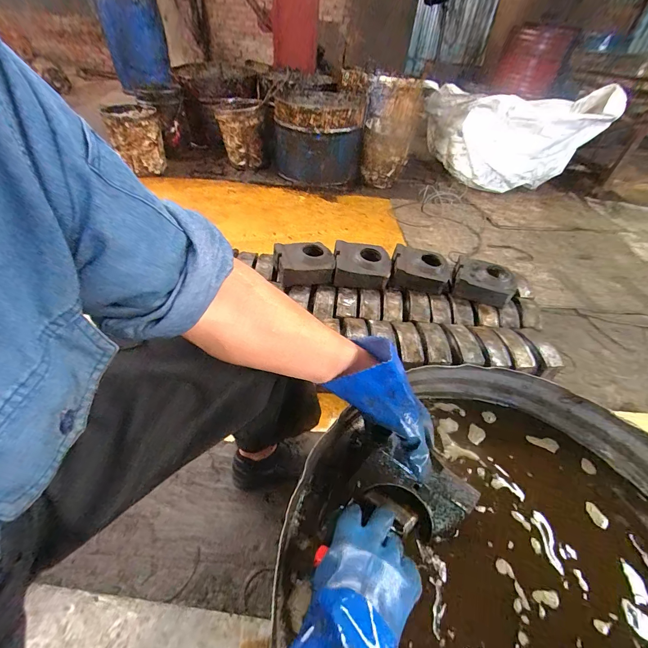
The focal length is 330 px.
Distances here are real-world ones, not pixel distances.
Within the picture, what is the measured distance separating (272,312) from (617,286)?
2.059 metres

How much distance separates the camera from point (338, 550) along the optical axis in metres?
0.337

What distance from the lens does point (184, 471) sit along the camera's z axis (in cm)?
79.5

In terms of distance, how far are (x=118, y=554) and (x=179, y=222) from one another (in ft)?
2.394

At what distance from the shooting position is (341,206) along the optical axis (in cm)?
210.1

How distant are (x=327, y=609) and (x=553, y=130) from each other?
8.868 ft

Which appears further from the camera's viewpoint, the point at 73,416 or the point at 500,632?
the point at 500,632

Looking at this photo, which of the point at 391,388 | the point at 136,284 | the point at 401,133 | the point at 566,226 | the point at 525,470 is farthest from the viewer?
the point at 401,133

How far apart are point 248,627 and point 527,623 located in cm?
46.1

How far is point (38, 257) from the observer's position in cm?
21.3

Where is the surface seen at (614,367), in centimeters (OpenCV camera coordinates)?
(106.5, 15.9, 122.4)

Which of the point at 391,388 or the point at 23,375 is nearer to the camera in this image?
the point at 23,375

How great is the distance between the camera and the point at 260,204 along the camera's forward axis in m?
2.123

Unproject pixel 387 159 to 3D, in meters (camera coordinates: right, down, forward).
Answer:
(0.427, -1.108, 2.251)

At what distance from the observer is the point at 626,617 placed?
406 millimetres

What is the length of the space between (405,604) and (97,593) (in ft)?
2.055

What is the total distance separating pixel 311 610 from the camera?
0.298 meters

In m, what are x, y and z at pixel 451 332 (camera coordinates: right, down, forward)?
(0.385, 0.025, 1.007)

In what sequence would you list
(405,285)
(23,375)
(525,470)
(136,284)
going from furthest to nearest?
1. (405,285)
2. (525,470)
3. (136,284)
4. (23,375)

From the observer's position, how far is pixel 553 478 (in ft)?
1.740

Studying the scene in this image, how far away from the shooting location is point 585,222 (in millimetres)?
2286

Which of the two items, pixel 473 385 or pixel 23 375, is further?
pixel 473 385

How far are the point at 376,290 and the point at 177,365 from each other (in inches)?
32.46
